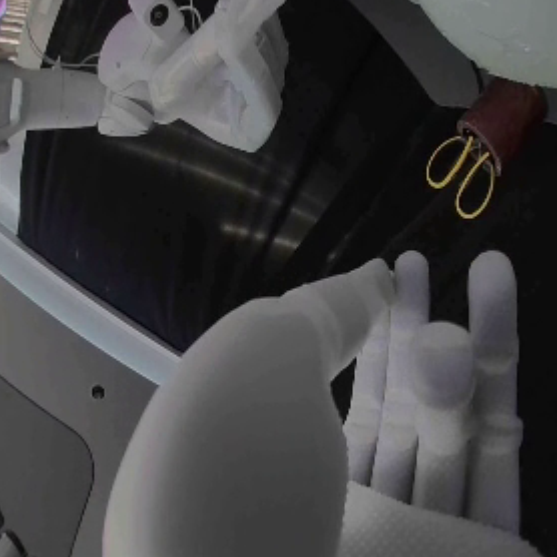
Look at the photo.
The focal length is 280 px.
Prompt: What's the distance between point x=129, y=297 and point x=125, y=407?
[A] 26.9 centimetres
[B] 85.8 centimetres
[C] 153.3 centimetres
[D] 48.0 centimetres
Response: D

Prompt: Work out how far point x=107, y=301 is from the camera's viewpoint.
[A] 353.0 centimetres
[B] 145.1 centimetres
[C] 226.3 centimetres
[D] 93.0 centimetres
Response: B

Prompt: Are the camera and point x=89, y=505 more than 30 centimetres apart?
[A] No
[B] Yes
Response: B

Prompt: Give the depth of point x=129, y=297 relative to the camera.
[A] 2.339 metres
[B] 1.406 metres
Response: B

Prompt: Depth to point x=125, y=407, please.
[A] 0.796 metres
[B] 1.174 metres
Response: B

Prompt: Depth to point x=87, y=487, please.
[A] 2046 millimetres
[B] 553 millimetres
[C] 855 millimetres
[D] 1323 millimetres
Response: C

